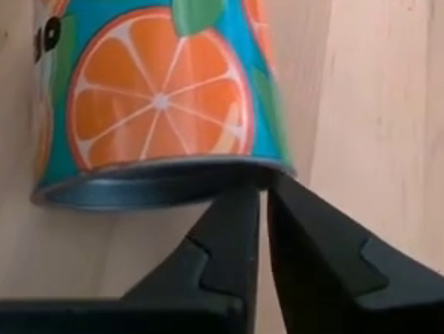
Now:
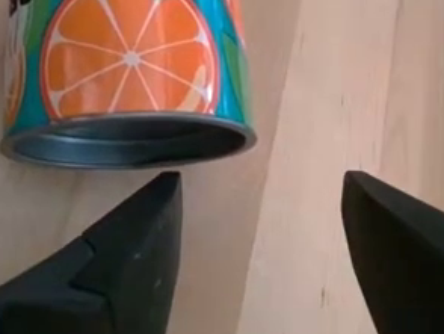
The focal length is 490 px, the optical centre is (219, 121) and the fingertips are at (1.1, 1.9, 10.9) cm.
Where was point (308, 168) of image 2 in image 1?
[349, 198]
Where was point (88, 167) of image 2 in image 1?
[123, 209]
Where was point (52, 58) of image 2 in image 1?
[79, 105]
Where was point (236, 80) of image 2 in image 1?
[270, 115]
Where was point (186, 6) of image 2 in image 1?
[213, 42]
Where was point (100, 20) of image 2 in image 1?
[126, 63]
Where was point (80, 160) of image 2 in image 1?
[115, 203]
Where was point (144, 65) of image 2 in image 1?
[173, 108]
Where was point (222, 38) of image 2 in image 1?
[253, 71]
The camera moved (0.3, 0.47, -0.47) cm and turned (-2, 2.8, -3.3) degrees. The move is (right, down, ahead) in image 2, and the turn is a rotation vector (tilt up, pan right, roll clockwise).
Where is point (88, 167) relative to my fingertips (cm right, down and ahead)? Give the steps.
Match in image 1: (123, 209)
Lens distortion: small
With the camera's turn undone = (123, 209) rotated by (2, -2.8, 3.3) degrees = (94, 186)
Disparity in y = 186 − 167 = 19 px
Pixels from centre = 186 − 121 = 65 px
Depth = (focal length × move down − pixels from centre × move ahead) ÷ disparity = (490 × 0.47 − 65 × (-0.47)) ÷ 19 = (230.3 − (-30.55)) ÷ 19 = 260.85 ÷ 19 = 13.7 cm
Right of the camera = (x − centre x) × depth ÷ focal length = (88 − 219) × 13.7 ÷ 490 = -3.7 cm
Down from the camera = (y − centre y) × depth ÷ focal length = (167 − 121) × 13.7 ÷ 490 = 1.3 cm
Offset = (right, down, depth) − fingertips = (-3.7, 1.3, 13.7) − (1.1, 1.9, 10.9) = (-4.8, -0.6, 2.8) cm
Would the fingertips close on that exact spot? no
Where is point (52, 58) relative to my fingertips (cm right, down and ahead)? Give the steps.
Match in image 1: (79, 105)
Lens distortion: small
With the camera's turn undone = (79, 105) rotated by (2, -2.8, 3.3) degrees = (54, 79)
Disparity in y = 79 − 58 = 21 px
Pixels from centre = 79 − 121 = -42 px
Depth = (focal length × move down − pixels from centre × move ahead) ÷ disparity = (490 × 0.47 − (-42) × (-0.47)) ÷ 21 = (230.3 − 19.74) ÷ 21 = 210.56 ÷ 21 = 10.0 cm
Right of the camera = (x − centre x) × depth ÷ focal length = (52 − 219) × 10.0 ÷ 490 = -3.4 cm
Down from the camera = (y − centre y) × depth ÷ focal length = (58 − 121) × 10.0 ÷ 490 = -1.3 cm
Offset = (right, down, depth) − fingertips = (-3.4, -1.3, 10.0) − (1.1, 1.9, 10.9) = (-4.5, -3.2, -0.9) cm
Would the fingertips close on that exact spot? no
